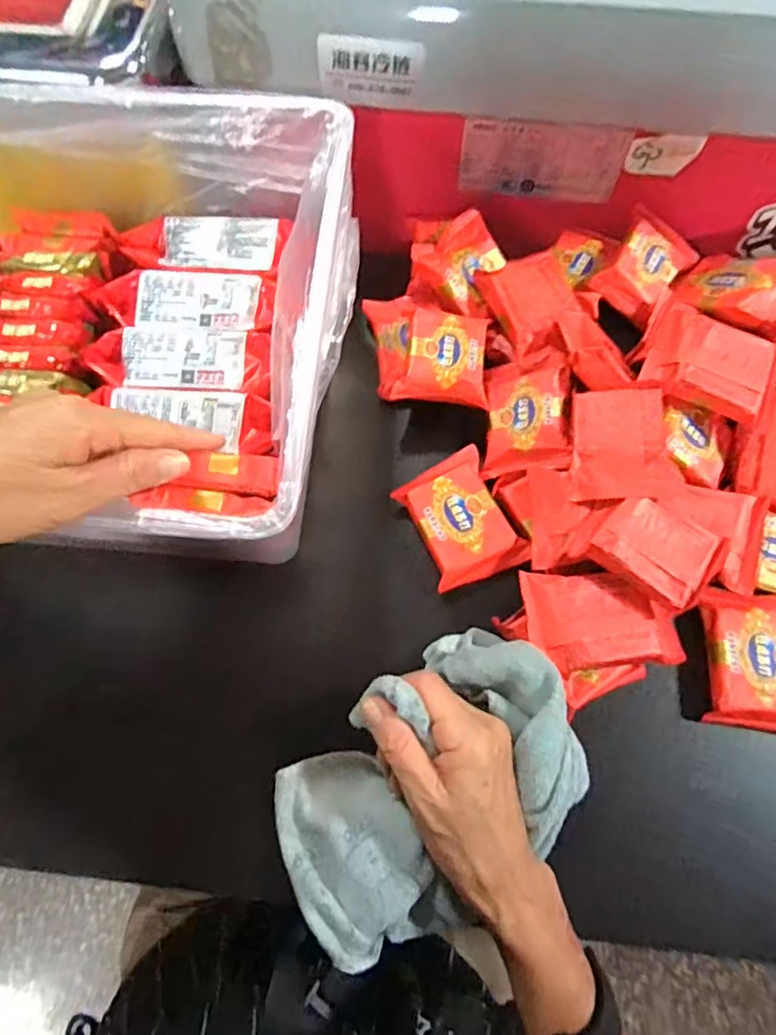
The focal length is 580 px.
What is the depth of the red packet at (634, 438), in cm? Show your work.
Endpoints: (571, 477), (683, 478)
True size ≈ 7.3 cm
Size in pixels = √((683 − 571)² + (478 − 477)²) = 112 px
Distance = focal length × true size ÷ size in pixels = 580 × 7.3 ÷ 112 = 37.8 cm
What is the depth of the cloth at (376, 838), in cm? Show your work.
Endpoints: (298, 908), (560, 678)
True size ≈ 19.9 cm
Size in pixels = √((560 − 298)² + (908 − 678)²) = 349 px
Distance = focal length × true size ÷ size in pixels = 580 × 19.9 ÷ 349 = 33.1 cm
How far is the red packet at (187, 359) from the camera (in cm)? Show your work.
Endpoints: (82, 360), (270, 366)
True size ≈ 13.3 cm
Size in pixels = √((270 − 82)² + (366 − 360)²) = 188 px
Distance = focal length × true size ÷ size in pixels = 580 × 13.3 ÷ 188 = 41.0 cm
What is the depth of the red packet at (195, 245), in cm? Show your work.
Endpoints: (118, 238), (284, 246)
True size ≈ 12.7 cm
Size in pixels = √((284 − 118)² + (246 − 238)²) = 166 px
Distance = focal length × true size ÷ size in pixels = 580 × 12.7 ÷ 166 = 44.4 cm
